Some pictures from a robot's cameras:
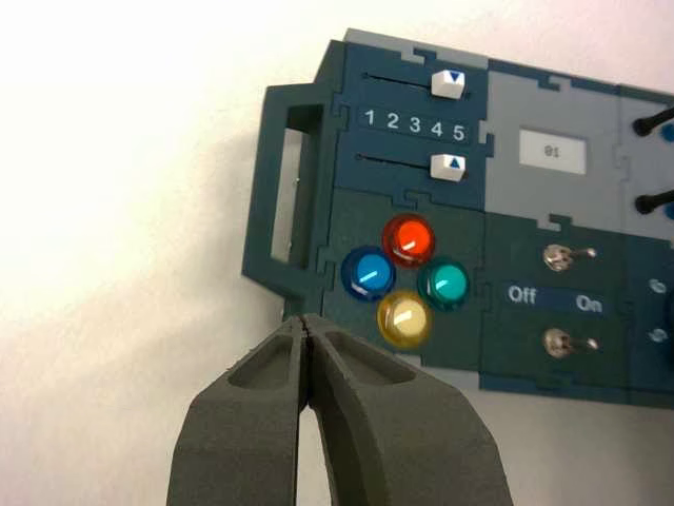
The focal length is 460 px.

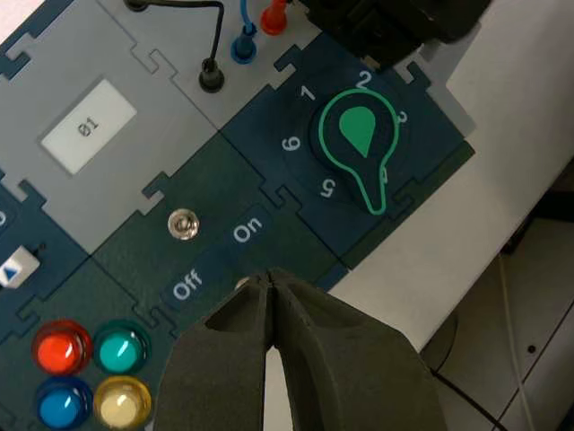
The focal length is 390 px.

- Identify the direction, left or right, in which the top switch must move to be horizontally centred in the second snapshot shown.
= right
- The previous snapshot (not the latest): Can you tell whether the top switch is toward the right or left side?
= right
